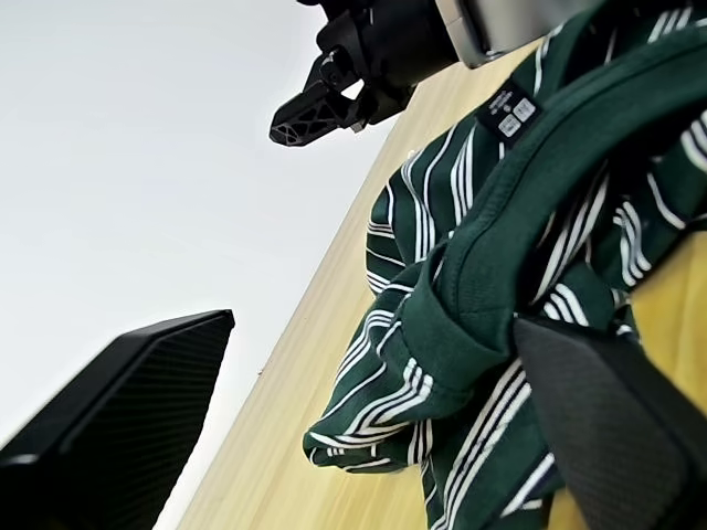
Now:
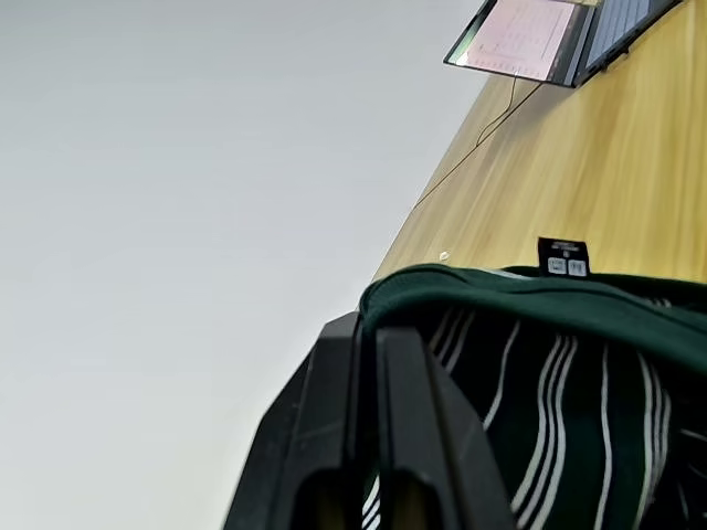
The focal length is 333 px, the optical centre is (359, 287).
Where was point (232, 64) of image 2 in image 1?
out of view
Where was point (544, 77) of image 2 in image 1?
out of view
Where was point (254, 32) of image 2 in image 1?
out of view
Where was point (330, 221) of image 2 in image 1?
hidden
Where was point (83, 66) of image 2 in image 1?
out of view
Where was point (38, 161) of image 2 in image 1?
out of view
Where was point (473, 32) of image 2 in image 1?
out of view
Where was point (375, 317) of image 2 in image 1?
on the gripper
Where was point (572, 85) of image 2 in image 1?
out of view
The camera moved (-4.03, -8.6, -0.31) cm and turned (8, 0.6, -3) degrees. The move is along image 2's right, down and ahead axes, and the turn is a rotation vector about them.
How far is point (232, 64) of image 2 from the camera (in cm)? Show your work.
Match in image 1: out of view, so can't triangulate
Estimated depth ≈ 79.0 cm
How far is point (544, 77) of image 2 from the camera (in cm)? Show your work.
Match in image 1: out of view, so can't triangulate
Estimated depth ≈ 49.7 cm
